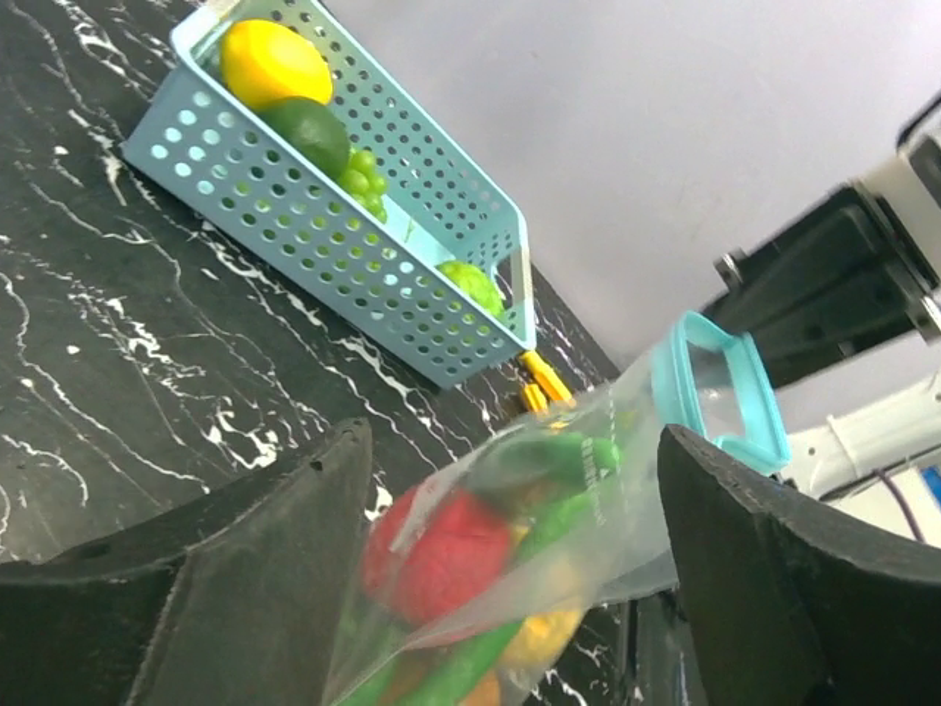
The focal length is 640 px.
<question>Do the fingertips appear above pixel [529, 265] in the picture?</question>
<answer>No.</answer>
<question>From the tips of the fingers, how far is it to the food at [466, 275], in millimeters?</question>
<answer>Around 336 millimetres.</answer>
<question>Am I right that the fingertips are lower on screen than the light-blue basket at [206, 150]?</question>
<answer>Yes.</answer>
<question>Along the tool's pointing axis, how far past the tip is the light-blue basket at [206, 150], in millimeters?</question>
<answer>Around 239 millimetres.</answer>
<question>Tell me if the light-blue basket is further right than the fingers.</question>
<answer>No.</answer>
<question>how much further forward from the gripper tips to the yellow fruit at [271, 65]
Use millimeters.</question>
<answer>Around 366 millimetres.</answer>
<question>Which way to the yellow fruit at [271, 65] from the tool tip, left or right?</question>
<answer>Left.</answer>
